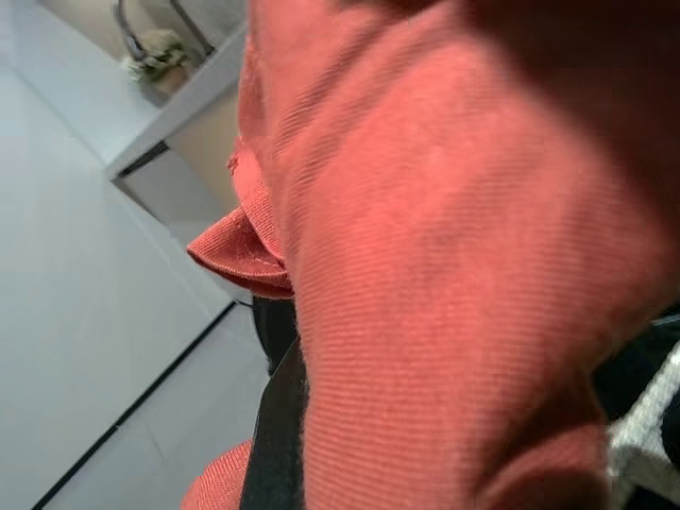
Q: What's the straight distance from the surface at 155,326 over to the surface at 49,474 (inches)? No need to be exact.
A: 23 inches
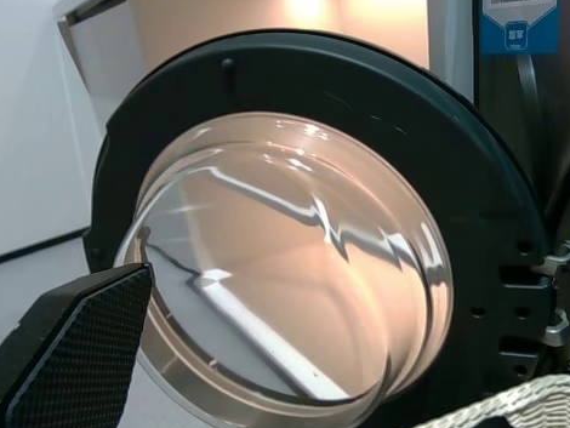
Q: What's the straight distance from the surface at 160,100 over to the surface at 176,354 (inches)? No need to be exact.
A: 9 inches
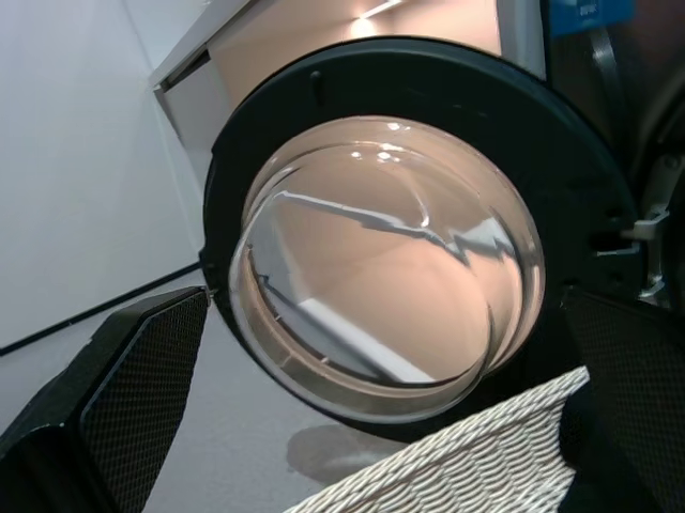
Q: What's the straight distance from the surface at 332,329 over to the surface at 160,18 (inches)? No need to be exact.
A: 56 inches
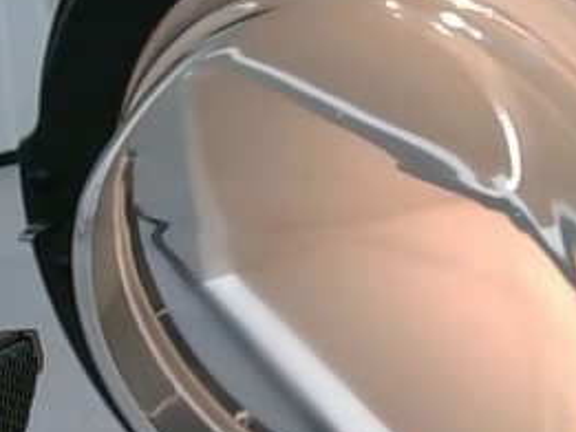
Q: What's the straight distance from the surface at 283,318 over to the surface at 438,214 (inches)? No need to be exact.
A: 4 inches
